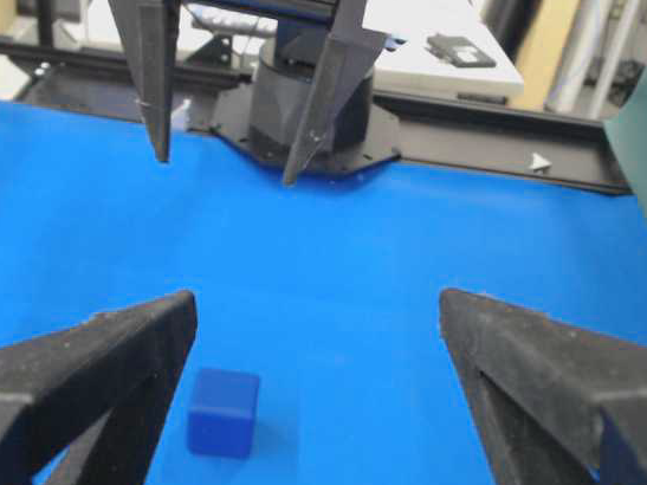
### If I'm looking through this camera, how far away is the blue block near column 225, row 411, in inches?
17.6

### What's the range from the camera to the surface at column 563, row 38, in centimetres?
230.3

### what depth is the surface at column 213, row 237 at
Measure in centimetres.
66.3

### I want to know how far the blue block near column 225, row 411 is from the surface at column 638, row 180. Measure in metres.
0.604

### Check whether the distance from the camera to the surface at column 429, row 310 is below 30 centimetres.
No.

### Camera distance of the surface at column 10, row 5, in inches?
115.9

